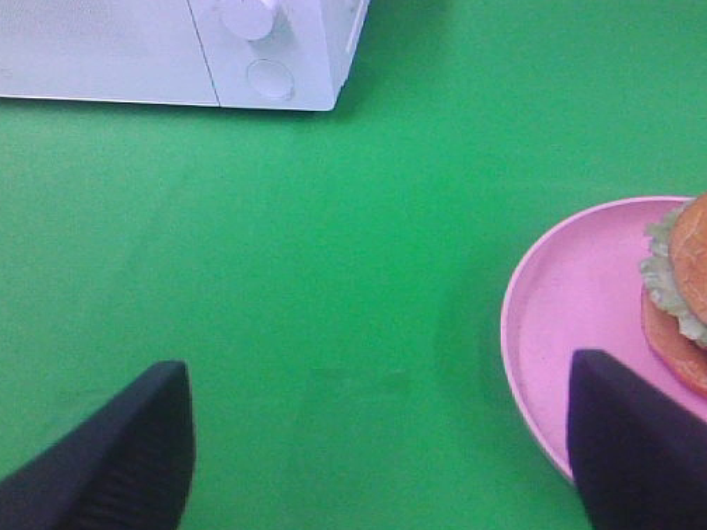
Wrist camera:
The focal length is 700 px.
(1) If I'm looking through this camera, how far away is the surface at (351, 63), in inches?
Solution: 23.1 inches
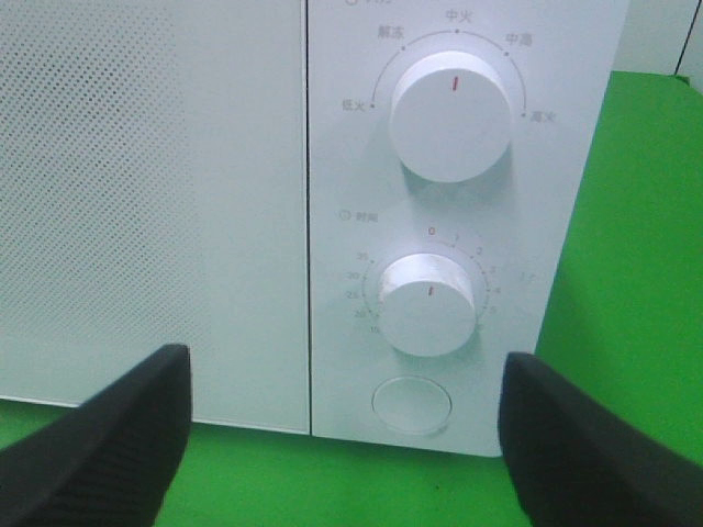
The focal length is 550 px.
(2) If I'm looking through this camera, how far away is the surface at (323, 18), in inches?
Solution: 6.5 inches
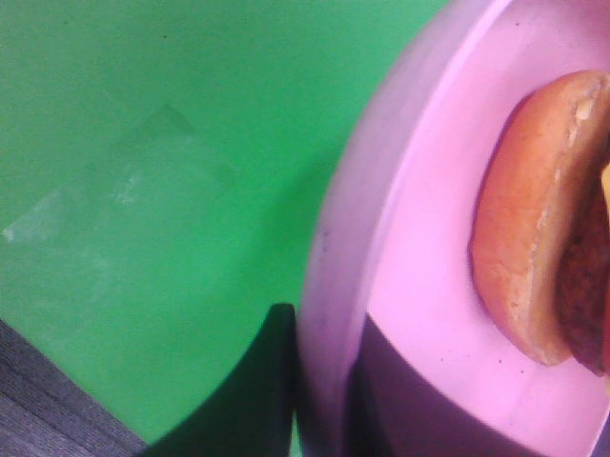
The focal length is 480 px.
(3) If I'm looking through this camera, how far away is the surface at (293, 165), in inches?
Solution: 11.7 inches
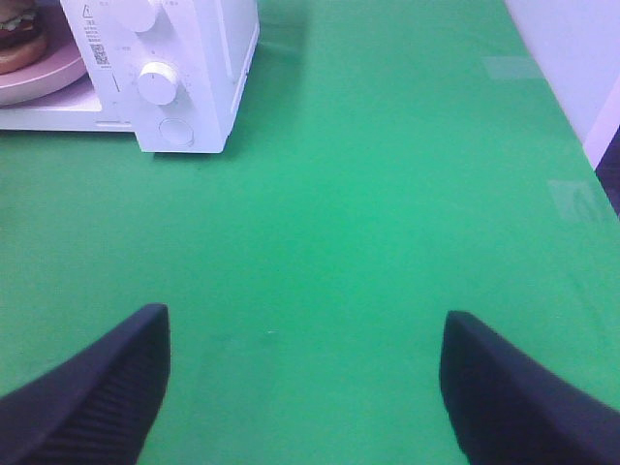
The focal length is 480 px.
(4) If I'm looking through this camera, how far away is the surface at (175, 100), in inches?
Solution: 18.9 inches
